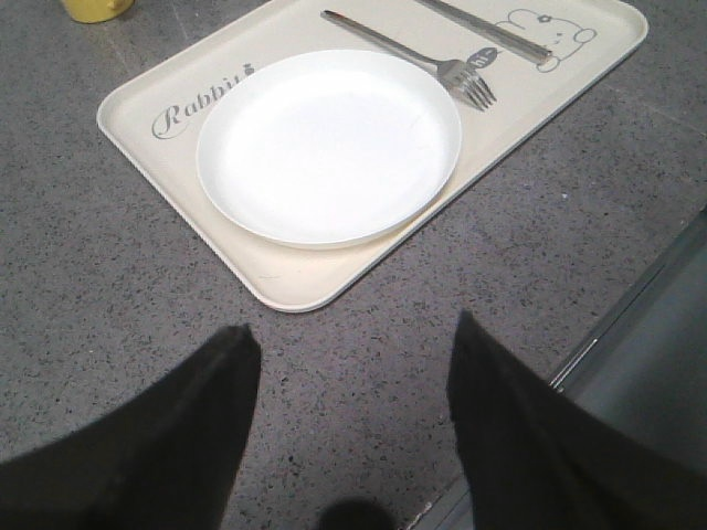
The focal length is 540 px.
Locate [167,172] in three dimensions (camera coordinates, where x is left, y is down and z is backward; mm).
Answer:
(137, -49, -397)

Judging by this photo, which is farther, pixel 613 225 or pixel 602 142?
pixel 602 142

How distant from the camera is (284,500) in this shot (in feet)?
0.872

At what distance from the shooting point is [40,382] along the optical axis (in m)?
0.315

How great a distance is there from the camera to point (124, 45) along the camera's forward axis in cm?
49.8

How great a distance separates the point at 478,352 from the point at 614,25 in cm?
42.7

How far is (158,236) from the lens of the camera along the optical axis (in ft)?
1.203

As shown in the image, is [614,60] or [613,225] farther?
[614,60]

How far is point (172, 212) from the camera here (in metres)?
0.378

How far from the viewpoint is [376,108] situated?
410mm

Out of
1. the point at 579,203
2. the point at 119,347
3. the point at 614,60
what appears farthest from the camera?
the point at 614,60

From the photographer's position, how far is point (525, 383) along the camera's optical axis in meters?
0.091

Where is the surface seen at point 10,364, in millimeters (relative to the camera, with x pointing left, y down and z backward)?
(204, 74, -323)

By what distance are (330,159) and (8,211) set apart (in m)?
0.236

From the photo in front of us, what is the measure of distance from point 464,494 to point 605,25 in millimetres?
376

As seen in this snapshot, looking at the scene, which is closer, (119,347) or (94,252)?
(119,347)

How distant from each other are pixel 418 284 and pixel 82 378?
7.95 inches

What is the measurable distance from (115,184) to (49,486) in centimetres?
37.0

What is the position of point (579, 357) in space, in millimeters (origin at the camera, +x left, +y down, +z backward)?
(-120, 62, -291)

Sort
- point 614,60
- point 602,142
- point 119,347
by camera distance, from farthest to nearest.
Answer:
point 614,60 > point 602,142 > point 119,347

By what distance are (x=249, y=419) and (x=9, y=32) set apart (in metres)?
0.575

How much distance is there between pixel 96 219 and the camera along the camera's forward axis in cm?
38.1

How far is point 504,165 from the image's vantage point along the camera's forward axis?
0.371 m
